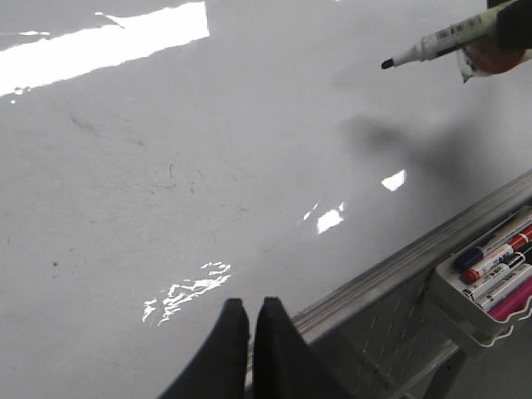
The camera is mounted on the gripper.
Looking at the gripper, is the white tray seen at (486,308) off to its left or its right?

right

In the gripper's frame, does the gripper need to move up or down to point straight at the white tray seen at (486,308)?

down

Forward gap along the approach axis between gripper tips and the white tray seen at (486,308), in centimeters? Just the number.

29.9

